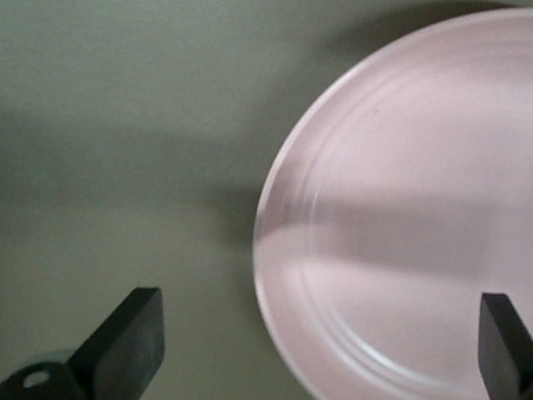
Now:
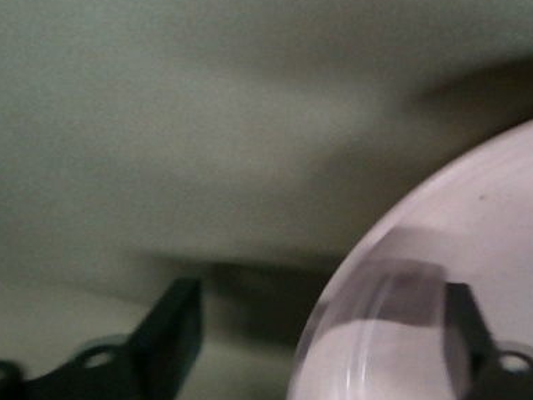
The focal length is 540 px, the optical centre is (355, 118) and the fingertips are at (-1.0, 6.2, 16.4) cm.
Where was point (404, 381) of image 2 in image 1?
[335, 258]
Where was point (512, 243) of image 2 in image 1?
[401, 145]
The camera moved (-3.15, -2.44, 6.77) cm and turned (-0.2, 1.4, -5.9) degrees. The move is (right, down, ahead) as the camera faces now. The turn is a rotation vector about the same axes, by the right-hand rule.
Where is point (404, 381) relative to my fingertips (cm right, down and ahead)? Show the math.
Same point in image 1: (335, 258)
Lens distortion: small
Without the rotation = (335, 258) rotated by (0.2, -1.4, 5.9) degrees = (308, 253)
Shift in y = 253 − 381 = -128 px
Pixels from centre = 253 − 118 = 135 px
Depth = (focal length × move down − pixels from centre × move ahead) / shift = (540 × (-2.44) − 135 × 6.77) / (-128) = (-1317.6 − 913.95) / (-128) = -2231.55 / (-128) = 17.4 cm
Right of the camera = (x − centre x) × depth / focal length = (404 − 355) × 17.4 / 540 = 1.6 cm
Down from the camera = (y − centre y) × depth / focal length = (381 − 118) × 17.4 / 540 = 8.5 cm
From the fingertips = (right, down, depth) − fingertips = (1.6, 8.5, 17.4) − (-1.0, 6.2, 16.4) = (2.6, 2.3, 1.0) cm
Between the fingers? no
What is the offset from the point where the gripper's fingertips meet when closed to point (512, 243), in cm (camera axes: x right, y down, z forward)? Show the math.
Same point in image 1: (401, 145)
Lens distortion: small
Without the rotation = (401, 145) rotated by (0.2, -1.4, 5.9) degrees = (385, 147)
Shift in x = 385 − 512 = -127 px
Pixels from centre = 385 − 355 = 30 px
Depth = (focal length × move right − pixels from centre × move ahead) / shift = (540 × (-3.15) − 30 × 6.77) / (-127) = (-1701 − 203.1) / (-127) = -1904.1 / (-127) = 15.0 cm
Right of the camera = (x − centre x) × depth / focal length = (512 − 355) × 15.0 / 540 = 4.4 cm
Down from the camera = (y − centre y) × depth / focal length = (243 − 118) × 15.0 / 540 = 3.5 cm
From the fingertips = (right, down, depth) − fingertips = (4.4, 3.5, 15.0) − (-1.0, 6.2, 16.4) = (5.4, -2.7, -1.4) cm
Between the fingers? no
